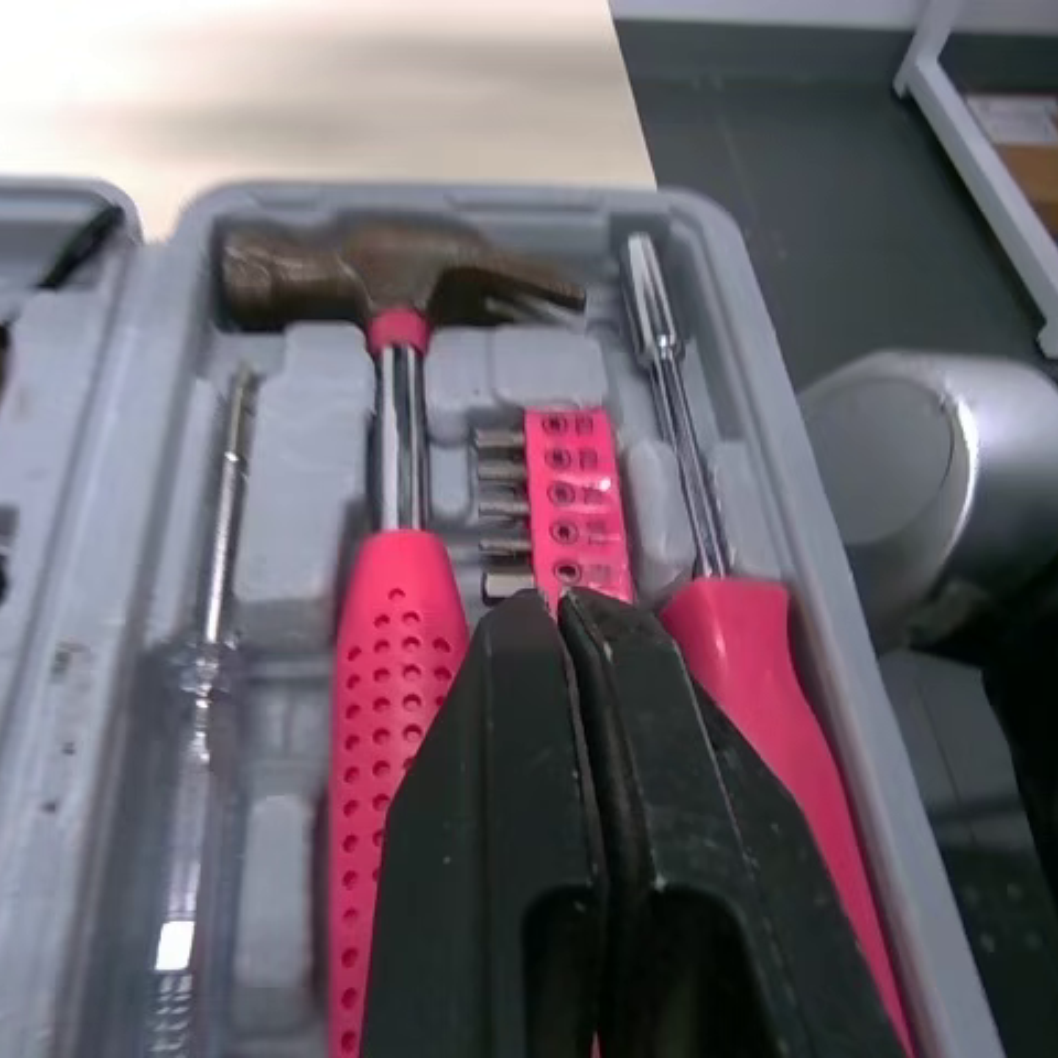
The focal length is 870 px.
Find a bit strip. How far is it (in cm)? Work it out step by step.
Location: (567, 497)
Edges: (479, 510), (620, 504)
Apparent span = √((620 − 479)² + (510 − 504)²) = 141 px
True span ≈ 2.4 cm
Distance from the camera = focal length × true span ÷ apparent span = 870 × 2.4 ÷ 141 = 14.8 cm
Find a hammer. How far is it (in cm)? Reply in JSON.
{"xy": [393, 276], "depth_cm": 16.9}
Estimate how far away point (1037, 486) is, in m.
0.242
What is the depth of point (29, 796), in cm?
11.0
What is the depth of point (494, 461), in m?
0.153
